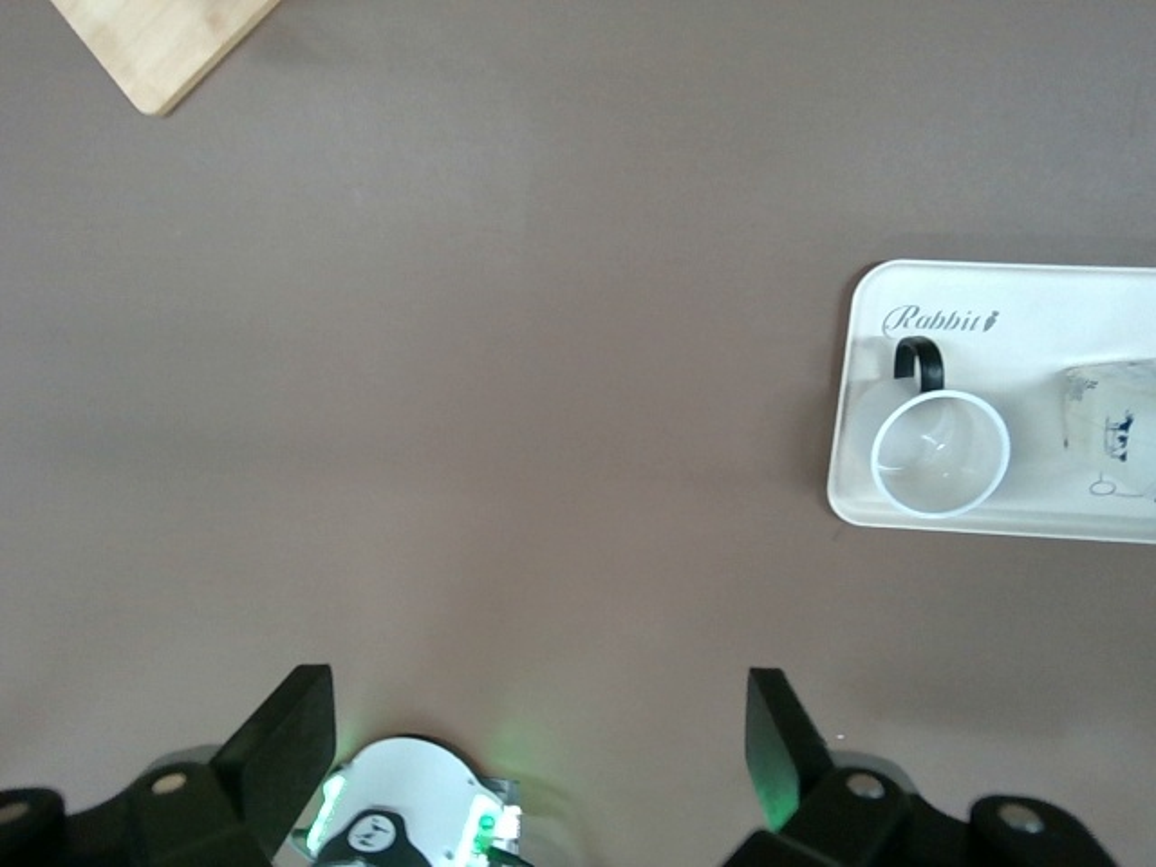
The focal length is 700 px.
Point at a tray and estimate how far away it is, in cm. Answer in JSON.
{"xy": [1008, 326], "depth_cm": 55.0}
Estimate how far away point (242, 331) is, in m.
0.61
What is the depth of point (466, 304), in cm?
58.8
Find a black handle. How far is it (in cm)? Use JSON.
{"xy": [913, 347], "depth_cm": 51.1}
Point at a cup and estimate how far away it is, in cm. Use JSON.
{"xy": [932, 443], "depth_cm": 58.0}
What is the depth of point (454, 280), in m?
0.58
